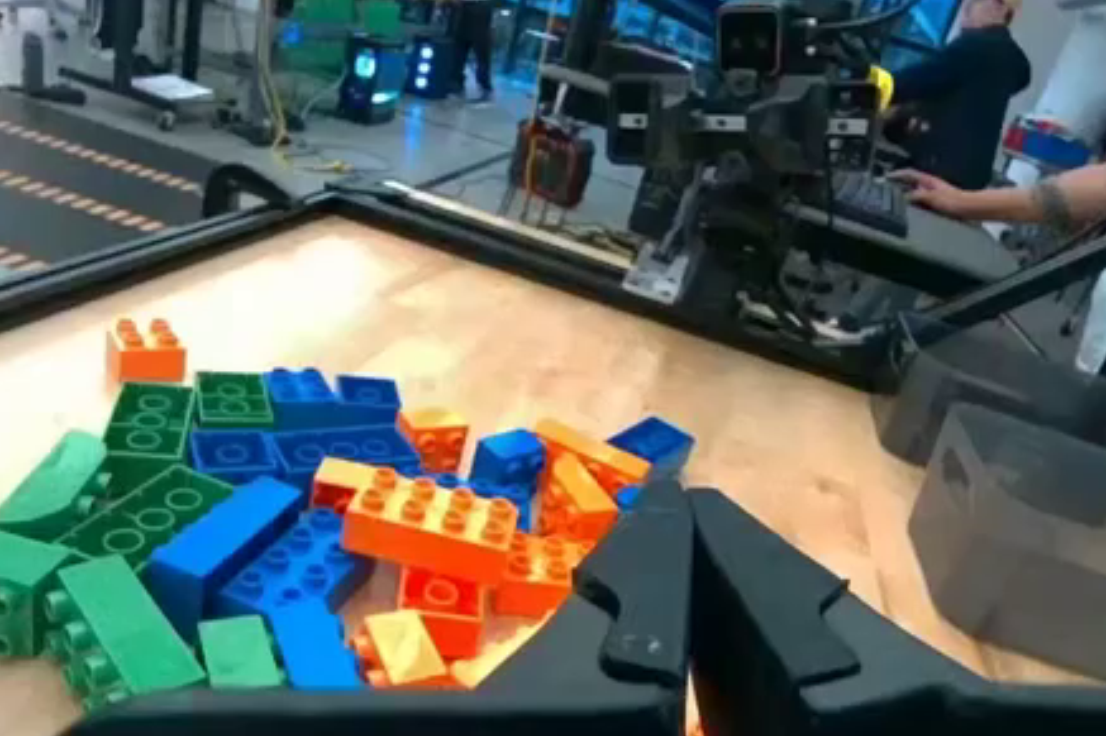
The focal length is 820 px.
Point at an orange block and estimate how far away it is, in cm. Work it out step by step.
Position in the image: (421, 524)
Edge pixels: (350, 505), (507, 544)
Span in pixels = sqrt((507 - 350)**2 + (544 - 505)**2) = 162 px
Actual span ~ 6.1 cm
Depth = focal length * actual span / span in pixels = 820 * 6.1 / 162 = 30.9 cm
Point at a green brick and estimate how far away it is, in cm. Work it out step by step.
Position in the image: (122, 651)
Edge pixels: (52, 644), (165, 617)
Span in pixels = sqrt((165 - 52)**2 + (644 - 617)**2) = 116 px
Actual span ~ 3.6 cm
Depth = focal length * actual span / span in pixels = 820 * 3.6 / 116 = 25.4 cm
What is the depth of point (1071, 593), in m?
0.41
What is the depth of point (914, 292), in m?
0.90
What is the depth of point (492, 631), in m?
0.32
